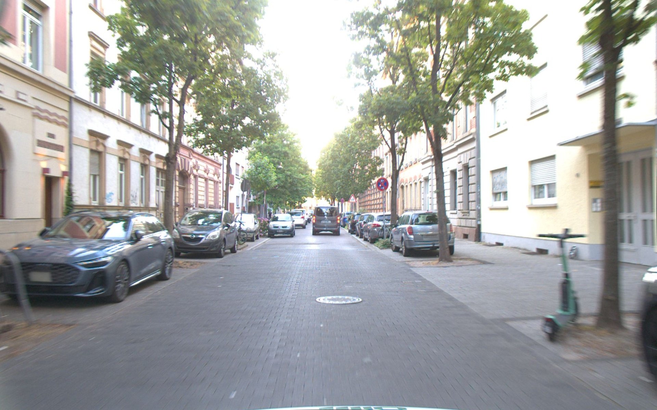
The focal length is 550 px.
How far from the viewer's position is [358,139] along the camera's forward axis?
48.6m

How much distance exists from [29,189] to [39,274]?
7.76 metres

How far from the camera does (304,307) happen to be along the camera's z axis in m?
8.46

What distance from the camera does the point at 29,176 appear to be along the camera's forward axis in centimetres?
1509

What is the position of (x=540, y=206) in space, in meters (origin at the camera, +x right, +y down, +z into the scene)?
(6.55, 0.14, 17.55)

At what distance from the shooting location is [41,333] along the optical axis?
270 inches

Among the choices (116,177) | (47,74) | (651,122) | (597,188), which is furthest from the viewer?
(116,177)

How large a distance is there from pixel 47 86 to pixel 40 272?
9.45 metres

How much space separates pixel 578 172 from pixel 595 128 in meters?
1.38

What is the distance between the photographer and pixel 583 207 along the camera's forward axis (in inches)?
581

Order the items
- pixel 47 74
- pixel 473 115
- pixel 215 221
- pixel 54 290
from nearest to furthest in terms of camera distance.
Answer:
pixel 54 290
pixel 47 74
pixel 215 221
pixel 473 115

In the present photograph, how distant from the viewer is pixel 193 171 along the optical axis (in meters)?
33.9

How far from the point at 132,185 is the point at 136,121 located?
269cm

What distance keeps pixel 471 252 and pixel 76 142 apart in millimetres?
13605

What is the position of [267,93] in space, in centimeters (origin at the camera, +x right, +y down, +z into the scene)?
(-278, -431, 2314)

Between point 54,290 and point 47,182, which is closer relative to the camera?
point 54,290

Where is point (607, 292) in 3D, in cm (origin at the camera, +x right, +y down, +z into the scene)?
(331, 105, 668)

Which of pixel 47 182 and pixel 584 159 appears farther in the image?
pixel 47 182

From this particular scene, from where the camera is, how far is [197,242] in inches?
694

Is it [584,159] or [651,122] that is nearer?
[651,122]

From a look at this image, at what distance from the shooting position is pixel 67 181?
57.0ft

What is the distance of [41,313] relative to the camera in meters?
8.09

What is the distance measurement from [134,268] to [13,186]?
6.66 m
